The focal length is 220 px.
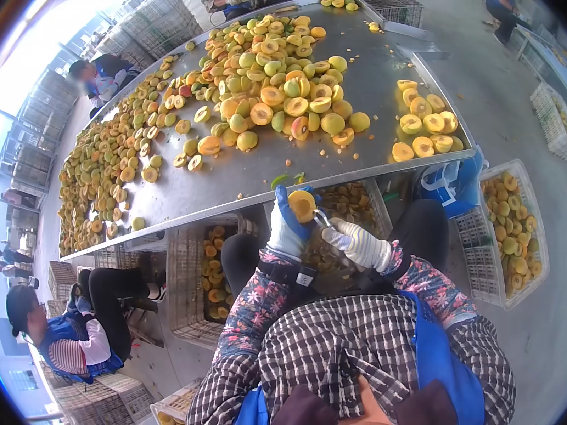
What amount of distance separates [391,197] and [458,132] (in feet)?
1.499

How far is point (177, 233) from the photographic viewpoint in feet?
2.781

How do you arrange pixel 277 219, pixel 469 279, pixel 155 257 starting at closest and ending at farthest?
pixel 277 219 → pixel 469 279 → pixel 155 257

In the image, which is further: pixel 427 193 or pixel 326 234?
pixel 427 193

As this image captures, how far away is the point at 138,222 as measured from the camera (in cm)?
67.0

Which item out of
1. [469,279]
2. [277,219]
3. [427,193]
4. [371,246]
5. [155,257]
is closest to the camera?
[371,246]

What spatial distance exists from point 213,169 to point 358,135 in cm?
44.3

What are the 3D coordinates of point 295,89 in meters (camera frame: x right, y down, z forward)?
(0.030, -0.347, 0.540)

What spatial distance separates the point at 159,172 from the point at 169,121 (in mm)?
231

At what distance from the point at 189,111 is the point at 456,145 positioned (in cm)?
92.1

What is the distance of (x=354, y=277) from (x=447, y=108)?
56.7 centimetres

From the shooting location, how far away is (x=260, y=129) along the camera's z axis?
62.5 cm

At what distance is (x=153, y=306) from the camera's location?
41.71 inches

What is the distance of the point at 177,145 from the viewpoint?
0.727m

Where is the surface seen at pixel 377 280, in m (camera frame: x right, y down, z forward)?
(0.219, 0.157, 0.457)

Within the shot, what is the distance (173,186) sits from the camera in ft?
2.234

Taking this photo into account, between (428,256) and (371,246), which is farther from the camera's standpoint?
(428,256)

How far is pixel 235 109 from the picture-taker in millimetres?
582

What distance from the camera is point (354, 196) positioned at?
0.740 metres

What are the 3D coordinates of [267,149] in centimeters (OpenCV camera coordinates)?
(-4.5, -17.8, 60.2)

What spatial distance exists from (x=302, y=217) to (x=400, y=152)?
0.980ft

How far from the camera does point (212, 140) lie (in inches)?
23.68
